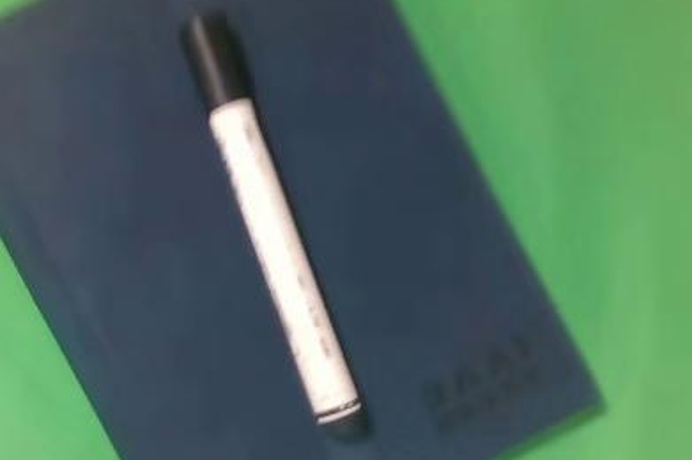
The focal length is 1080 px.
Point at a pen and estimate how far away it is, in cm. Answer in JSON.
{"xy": [271, 275], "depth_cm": 36.9}
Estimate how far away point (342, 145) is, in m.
0.38
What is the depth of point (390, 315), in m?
0.38
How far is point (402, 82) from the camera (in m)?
0.38
